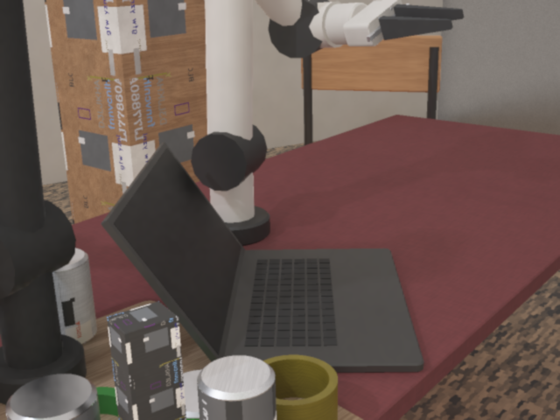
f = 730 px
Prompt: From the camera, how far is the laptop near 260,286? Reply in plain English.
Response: I'd say 102.7 cm.

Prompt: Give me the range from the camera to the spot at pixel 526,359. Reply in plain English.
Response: About 202.8 cm from the camera.

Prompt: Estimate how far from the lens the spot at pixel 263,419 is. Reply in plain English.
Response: 60.0 cm from the camera.

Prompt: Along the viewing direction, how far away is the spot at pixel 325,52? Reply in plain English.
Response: 219.9 cm.

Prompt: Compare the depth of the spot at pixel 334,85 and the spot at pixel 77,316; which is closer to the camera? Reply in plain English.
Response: The spot at pixel 77,316 sits closer.

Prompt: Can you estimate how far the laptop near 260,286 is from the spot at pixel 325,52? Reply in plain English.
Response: My estimate is 132.1 cm.

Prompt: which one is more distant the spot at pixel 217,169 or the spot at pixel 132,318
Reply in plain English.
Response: The spot at pixel 217,169 is the farther one.

